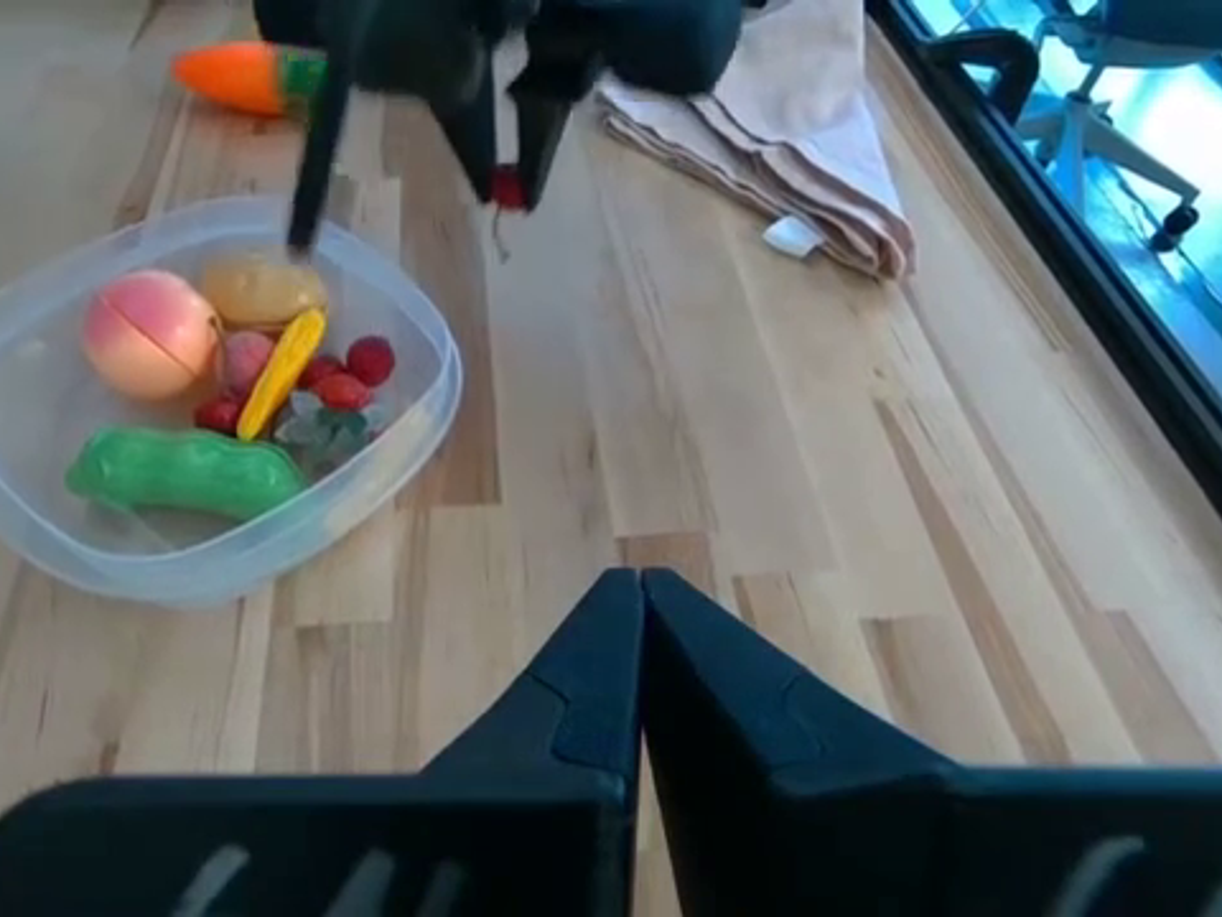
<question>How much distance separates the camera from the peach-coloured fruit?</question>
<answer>12.4 inches.</answer>
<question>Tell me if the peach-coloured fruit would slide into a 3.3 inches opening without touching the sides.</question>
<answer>Yes.</answer>
